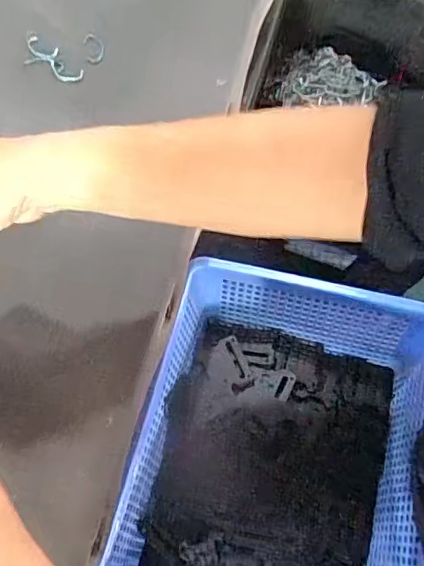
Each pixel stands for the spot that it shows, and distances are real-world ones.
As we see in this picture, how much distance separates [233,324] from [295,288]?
0.284 ft

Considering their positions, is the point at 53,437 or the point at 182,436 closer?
the point at 53,437

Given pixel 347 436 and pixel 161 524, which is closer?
pixel 161 524

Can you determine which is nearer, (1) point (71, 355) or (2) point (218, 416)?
(1) point (71, 355)

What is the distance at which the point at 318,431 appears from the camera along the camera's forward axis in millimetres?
476

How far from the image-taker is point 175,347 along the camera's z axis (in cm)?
45.2

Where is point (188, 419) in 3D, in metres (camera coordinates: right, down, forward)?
(-0.022, 0.127, 0.461)

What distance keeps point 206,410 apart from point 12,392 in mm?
181

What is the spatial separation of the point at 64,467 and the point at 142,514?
0.343ft

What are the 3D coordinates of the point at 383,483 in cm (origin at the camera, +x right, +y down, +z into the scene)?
(15.1, 18.0, 45.1)

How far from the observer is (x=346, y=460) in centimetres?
46.7

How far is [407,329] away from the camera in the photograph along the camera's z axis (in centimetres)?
46.0

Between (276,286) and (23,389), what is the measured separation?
23.4 centimetres

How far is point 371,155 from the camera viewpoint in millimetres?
316

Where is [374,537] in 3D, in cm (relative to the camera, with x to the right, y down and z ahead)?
(13.9, 22.0, 43.1)

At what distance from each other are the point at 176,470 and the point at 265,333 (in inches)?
6.41

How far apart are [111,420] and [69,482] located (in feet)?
0.165

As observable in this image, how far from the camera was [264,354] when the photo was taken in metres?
0.496

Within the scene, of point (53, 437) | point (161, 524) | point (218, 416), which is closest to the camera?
point (53, 437)

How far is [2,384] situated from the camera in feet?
1.171

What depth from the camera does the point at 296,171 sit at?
31.6 cm

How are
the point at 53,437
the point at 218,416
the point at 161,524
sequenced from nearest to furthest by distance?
the point at 53,437, the point at 161,524, the point at 218,416

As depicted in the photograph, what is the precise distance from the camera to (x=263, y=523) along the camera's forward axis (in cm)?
42.9
